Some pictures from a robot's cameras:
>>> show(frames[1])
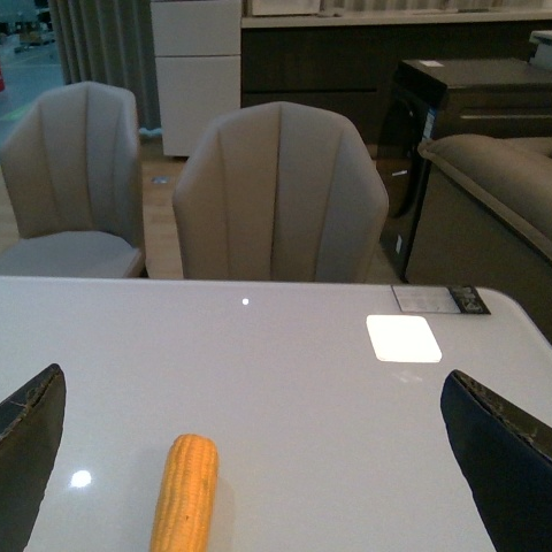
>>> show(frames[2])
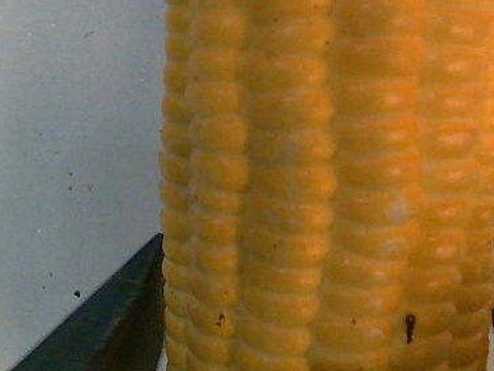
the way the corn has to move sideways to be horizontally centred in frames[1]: right.
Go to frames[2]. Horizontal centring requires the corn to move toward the left.
